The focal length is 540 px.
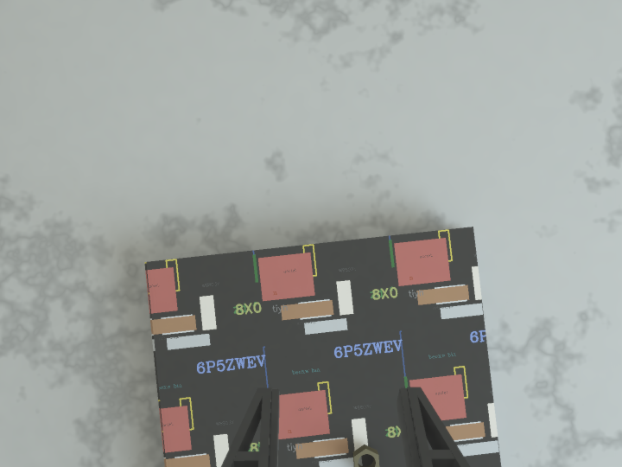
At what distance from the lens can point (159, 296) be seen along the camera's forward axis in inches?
8.42

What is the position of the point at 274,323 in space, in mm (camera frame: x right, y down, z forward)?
(-15, 36, 214)

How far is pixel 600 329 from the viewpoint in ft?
0.76

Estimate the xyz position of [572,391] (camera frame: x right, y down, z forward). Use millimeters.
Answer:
(112, 68, 230)

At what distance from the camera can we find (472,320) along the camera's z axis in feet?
0.71

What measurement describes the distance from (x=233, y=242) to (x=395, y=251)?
68mm

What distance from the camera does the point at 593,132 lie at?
234mm

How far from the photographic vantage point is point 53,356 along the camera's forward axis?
22.6 centimetres

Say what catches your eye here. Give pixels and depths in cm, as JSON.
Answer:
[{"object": "nut", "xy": [363, 451], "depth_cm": 20.8}]

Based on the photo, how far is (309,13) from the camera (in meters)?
0.23

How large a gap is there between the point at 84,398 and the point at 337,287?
0.12 metres

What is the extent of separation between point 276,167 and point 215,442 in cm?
11.5

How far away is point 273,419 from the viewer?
11.2cm

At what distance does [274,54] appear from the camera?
0.23 metres

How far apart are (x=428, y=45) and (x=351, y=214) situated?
8.1cm
